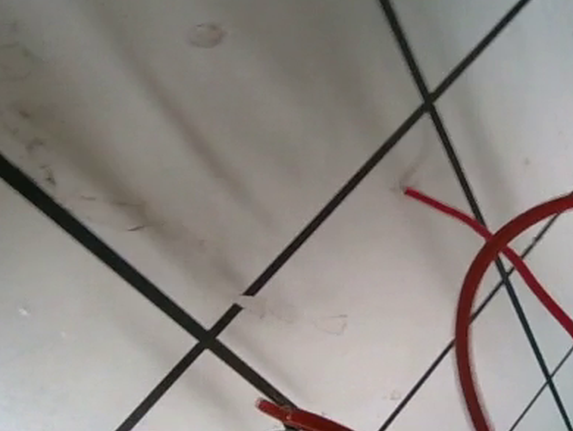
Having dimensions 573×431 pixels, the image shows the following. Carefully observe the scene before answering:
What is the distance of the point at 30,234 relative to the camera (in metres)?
0.131

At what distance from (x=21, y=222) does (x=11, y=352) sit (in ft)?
0.101

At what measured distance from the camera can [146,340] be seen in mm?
154

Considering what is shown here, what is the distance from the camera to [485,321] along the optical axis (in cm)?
24.6

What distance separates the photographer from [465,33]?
0.184 metres

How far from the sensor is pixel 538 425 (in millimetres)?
314

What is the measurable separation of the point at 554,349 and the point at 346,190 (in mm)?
189

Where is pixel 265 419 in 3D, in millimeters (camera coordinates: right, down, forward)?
(-7, 67, 188)

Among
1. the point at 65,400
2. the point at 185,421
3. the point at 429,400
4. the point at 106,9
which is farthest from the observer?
the point at 429,400

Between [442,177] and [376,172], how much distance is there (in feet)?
0.105

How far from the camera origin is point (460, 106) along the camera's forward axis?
193 millimetres

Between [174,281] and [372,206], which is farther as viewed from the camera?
[372,206]

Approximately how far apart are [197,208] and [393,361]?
4.23 inches

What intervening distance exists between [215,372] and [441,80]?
11.5cm

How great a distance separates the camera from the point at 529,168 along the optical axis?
0.749 ft

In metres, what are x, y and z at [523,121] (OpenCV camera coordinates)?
(0.090, -0.036, 0.216)

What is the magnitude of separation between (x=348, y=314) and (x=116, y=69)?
0.354 feet

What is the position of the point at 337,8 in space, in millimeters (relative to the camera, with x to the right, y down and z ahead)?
(14, -54, 155)

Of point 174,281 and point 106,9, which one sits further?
point 174,281

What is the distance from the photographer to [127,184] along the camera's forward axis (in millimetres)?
139

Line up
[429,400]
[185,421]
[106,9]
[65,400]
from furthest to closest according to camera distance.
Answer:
[429,400] > [185,421] > [65,400] > [106,9]

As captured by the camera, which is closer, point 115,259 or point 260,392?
point 115,259

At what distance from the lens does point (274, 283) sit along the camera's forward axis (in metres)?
0.173
